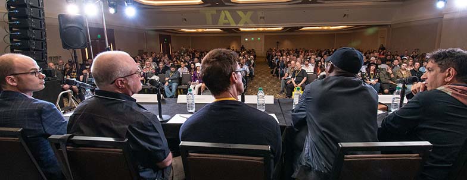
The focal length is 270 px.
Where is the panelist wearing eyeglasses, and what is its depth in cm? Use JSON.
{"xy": [230, 109], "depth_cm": 107.7}
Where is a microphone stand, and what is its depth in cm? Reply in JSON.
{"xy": [159, 106], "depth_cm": 171.1}
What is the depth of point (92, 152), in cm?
108.2
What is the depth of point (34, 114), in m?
1.269
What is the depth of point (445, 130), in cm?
120.0
